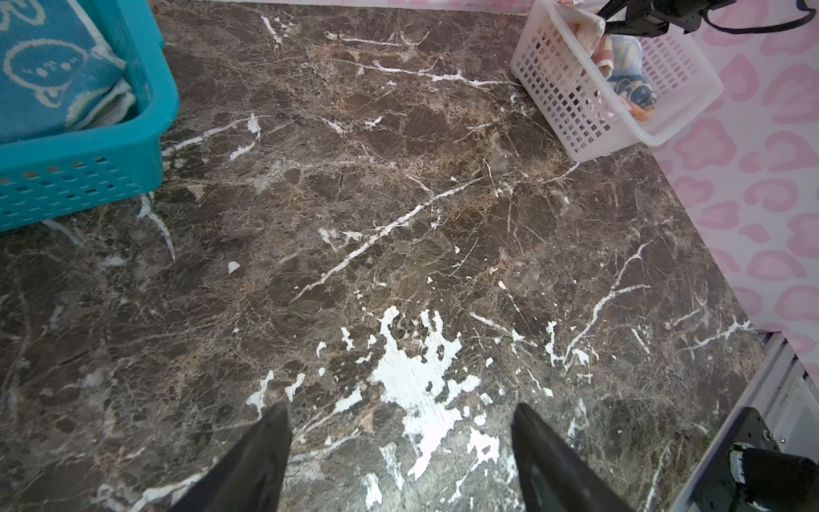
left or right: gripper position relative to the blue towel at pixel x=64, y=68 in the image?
right
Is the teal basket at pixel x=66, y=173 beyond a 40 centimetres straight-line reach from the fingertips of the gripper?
no
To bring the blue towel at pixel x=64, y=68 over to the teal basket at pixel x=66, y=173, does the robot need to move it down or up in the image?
down
